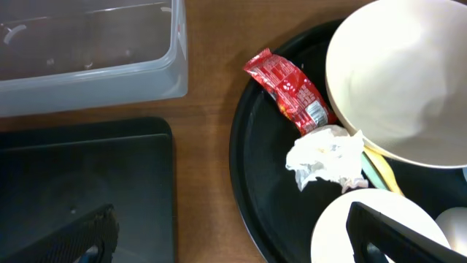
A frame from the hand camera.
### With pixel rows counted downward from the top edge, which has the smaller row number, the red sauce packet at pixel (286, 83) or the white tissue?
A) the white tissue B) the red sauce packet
B) the red sauce packet

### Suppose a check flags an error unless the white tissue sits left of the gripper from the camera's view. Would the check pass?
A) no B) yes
A) no

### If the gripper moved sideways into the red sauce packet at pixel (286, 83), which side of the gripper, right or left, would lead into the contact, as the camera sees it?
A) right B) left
A) right

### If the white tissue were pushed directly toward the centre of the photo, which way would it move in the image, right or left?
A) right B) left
B) left

